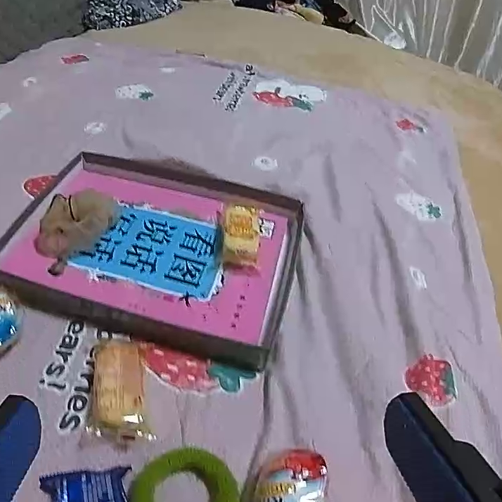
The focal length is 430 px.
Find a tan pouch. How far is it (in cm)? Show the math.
Position in the image: (74, 220)
Edges: (41, 253), (102, 192)
Size in pixels = sqrt((102 - 41)^2 + (253 - 192)^2) = 86 px
Real size ≈ 9.7 cm
Depth = focal length * real size / size in pixels = 430 * 9.7 / 86 = 48.5 cm
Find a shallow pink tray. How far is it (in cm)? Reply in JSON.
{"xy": [276, 290], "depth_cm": 45.4}
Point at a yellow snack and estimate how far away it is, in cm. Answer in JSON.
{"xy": [242, 235], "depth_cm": 47.2}
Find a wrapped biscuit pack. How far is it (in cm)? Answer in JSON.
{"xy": [118, 391], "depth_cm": 32.3}
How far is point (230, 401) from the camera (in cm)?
36.2
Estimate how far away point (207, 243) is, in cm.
49.7
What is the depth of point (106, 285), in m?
0.439
